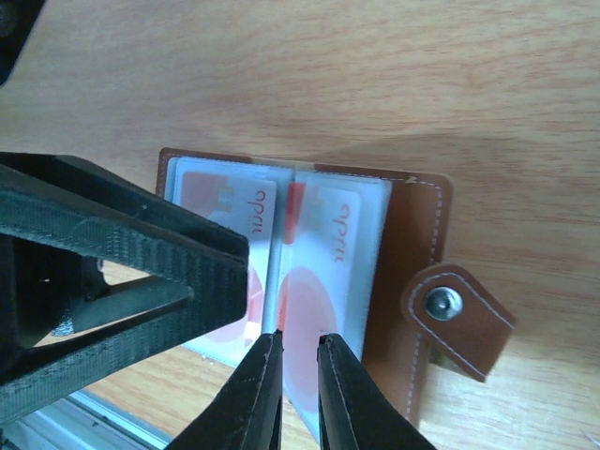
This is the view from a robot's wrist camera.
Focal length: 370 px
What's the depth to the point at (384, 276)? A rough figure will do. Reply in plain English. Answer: Looks like 14 cm.
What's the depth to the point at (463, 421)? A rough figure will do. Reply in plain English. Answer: Looks like 14 cm.
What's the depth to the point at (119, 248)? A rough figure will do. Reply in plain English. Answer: Looks like 9 cm.
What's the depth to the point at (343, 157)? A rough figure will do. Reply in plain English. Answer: Looks like 15 cm.
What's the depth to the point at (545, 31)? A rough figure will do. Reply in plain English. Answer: Looks like 12 cm.
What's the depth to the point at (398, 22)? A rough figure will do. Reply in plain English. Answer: Looks like 14 cm.
